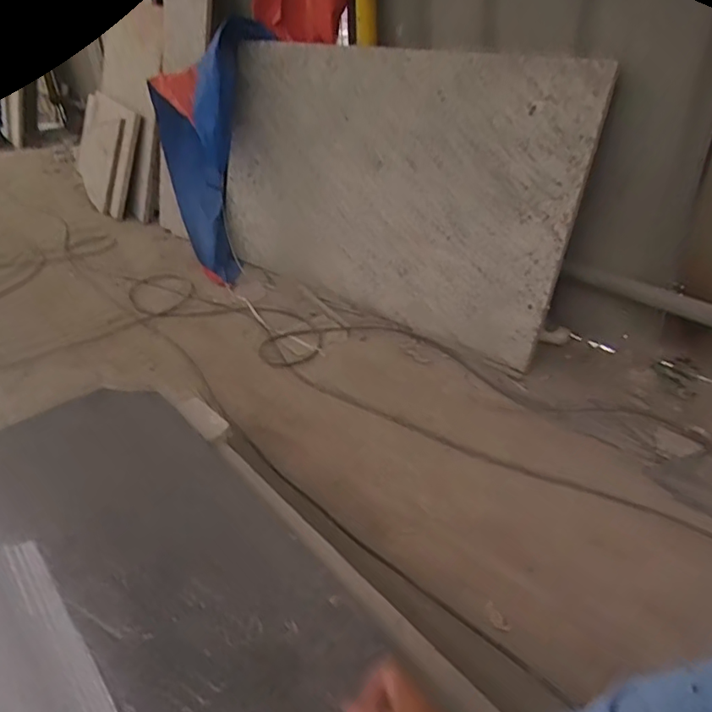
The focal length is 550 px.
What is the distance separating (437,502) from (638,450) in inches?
19.64

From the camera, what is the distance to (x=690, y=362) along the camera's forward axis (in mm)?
1464

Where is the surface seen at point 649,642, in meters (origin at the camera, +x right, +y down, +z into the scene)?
(0.472, 0.460, 0.889)

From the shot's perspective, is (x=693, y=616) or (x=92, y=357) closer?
(x=693, y=616)

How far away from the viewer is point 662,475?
1.205 m

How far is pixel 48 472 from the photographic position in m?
1.017

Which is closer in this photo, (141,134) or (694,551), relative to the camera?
(694,551)

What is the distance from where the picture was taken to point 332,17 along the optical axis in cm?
179.1

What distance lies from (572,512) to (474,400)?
389 mm

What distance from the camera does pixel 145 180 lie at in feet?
8.468

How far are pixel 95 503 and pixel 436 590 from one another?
2.044 feet

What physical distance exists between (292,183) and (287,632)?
1.604 m

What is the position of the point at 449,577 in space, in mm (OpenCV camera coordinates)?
(170, 405, 1009)

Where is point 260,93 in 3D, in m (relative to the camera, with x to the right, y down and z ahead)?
(-0.344, -0.942, 1.984)

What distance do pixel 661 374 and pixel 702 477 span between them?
365 mm

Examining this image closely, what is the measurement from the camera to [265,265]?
210.6 cm

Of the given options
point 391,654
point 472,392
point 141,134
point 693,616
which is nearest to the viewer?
point 391,654

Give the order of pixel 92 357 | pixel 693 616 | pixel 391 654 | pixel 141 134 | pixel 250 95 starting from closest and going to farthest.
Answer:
pixel 391 654 → pixel 693 616 → pixel 92 357 → pixel 250 95 → pixel 141 134

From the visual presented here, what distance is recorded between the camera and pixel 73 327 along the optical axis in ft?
5.952

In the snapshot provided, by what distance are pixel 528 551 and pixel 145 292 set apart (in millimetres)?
1569

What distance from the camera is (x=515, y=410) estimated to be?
1.375 meters

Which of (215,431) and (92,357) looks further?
(92,357)

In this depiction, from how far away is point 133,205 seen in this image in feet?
8.700
